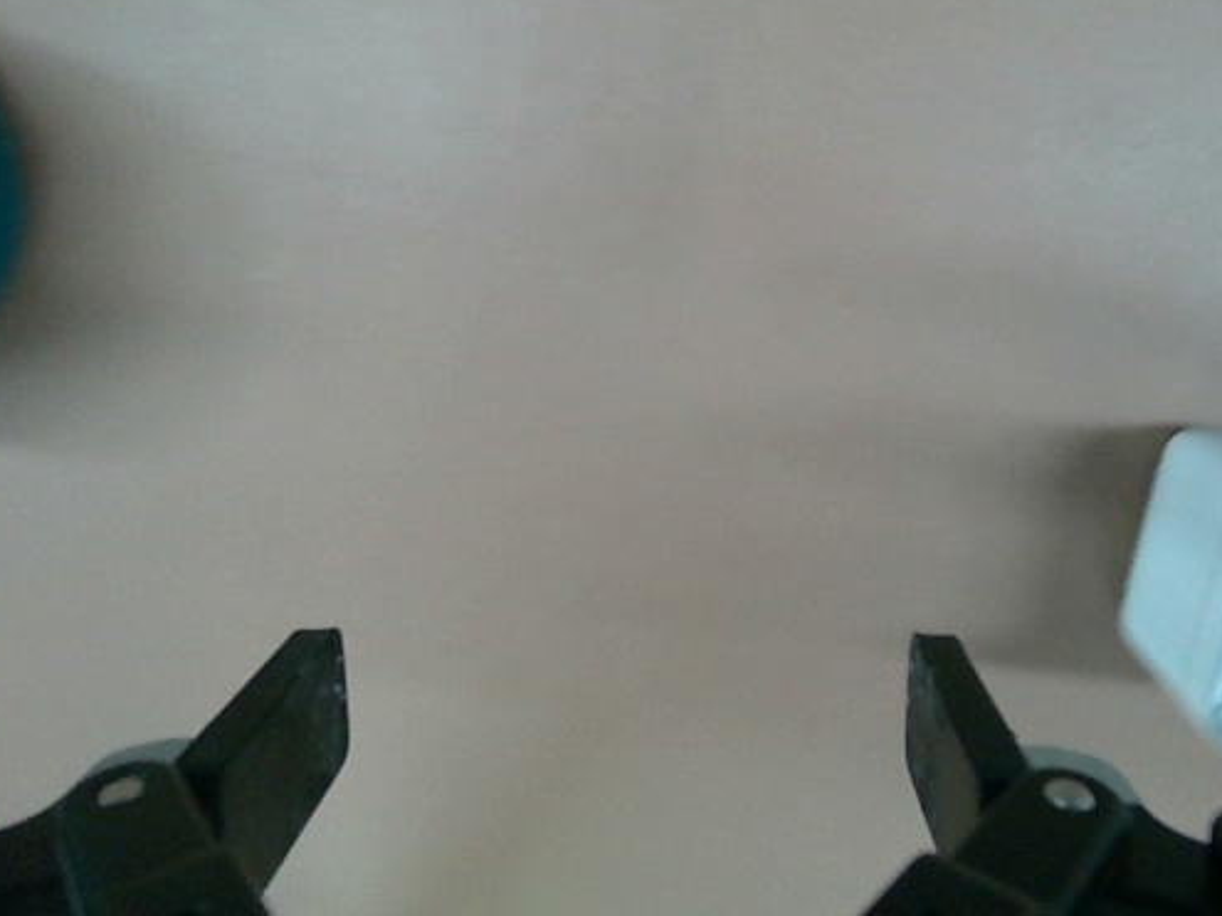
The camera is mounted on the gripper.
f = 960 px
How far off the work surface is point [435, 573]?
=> about 0.0 inches
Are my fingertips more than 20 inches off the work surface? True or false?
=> false
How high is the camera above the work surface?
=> about 22.2 inches
